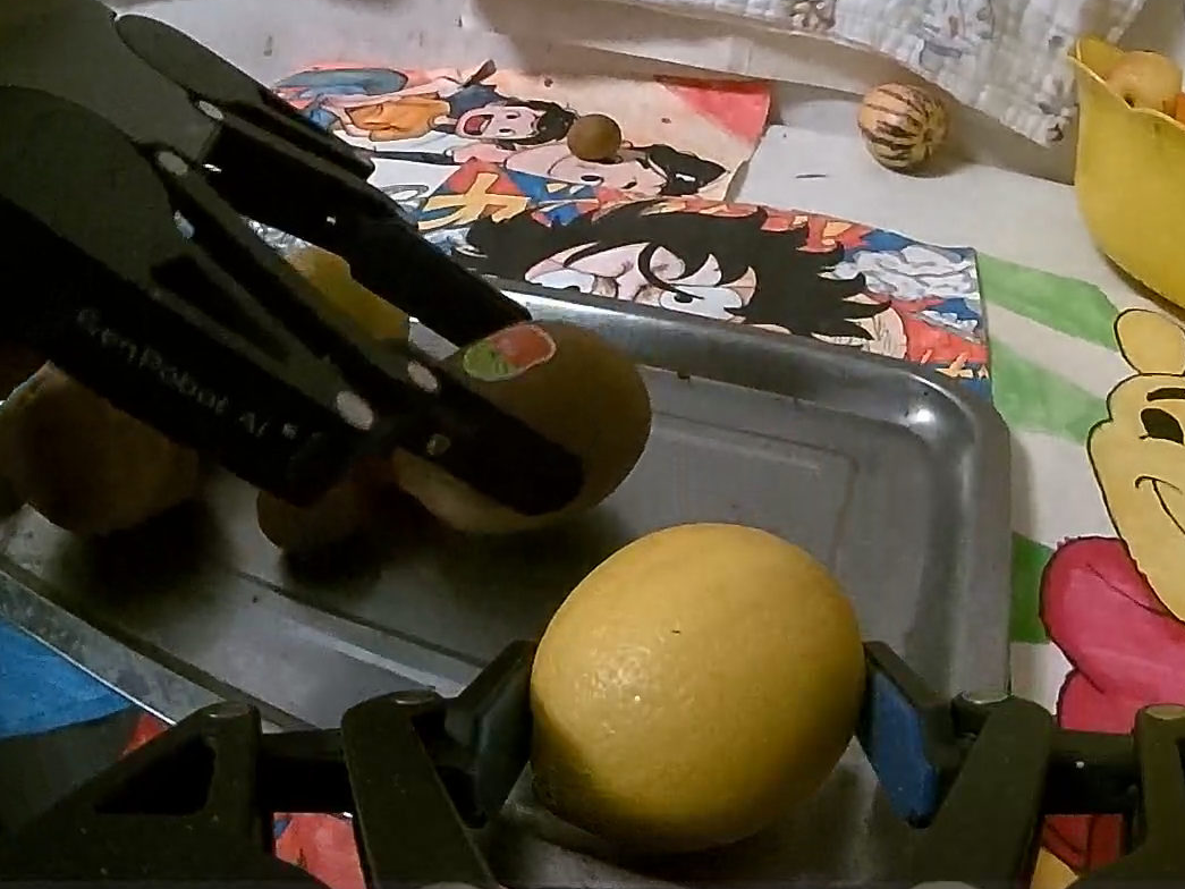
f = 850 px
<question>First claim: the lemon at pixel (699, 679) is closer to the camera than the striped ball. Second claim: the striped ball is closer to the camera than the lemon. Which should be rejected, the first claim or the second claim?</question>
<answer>the second claim</answer>
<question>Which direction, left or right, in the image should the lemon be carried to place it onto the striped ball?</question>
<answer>right</answer>
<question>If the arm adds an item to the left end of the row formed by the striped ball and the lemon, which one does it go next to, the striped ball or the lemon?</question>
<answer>the lemon</answer>
